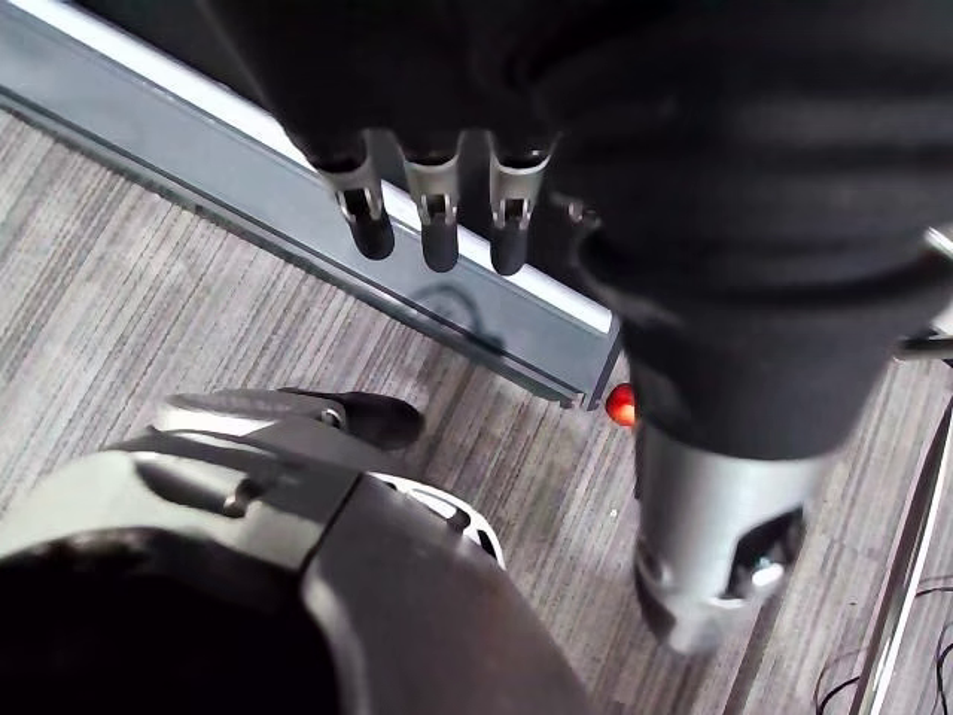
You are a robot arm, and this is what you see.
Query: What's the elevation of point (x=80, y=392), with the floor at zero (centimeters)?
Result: 0.0cm
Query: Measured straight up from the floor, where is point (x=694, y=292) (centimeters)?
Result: 53.8cm
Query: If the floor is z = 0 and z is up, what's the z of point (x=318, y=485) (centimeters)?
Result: 44.7cm
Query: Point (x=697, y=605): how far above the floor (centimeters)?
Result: 50.5cm
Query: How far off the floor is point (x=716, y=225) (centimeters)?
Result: 54.5cm
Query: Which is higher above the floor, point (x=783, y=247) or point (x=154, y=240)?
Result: point (x=783, y=247)
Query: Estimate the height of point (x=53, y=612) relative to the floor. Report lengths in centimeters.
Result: 48.1cm
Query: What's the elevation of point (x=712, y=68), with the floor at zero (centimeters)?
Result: 55.2cm
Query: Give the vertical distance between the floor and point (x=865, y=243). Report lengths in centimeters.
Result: 55.0cm
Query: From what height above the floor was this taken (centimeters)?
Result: 59.2cm
